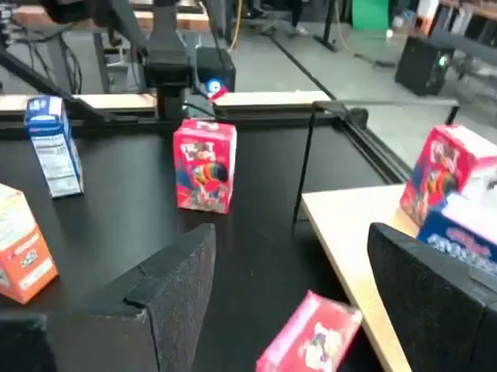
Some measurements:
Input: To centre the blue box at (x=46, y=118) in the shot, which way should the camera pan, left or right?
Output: left
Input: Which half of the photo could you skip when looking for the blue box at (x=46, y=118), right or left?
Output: right
